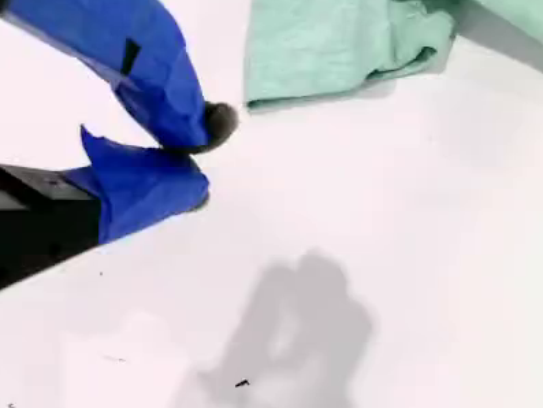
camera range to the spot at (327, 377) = 17.6 centimetres
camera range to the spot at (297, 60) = 19.5 centimetres
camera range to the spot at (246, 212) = 20.8 centimetres
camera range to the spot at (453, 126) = 17.2 centimetres
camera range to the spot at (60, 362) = 24.5 centimetres
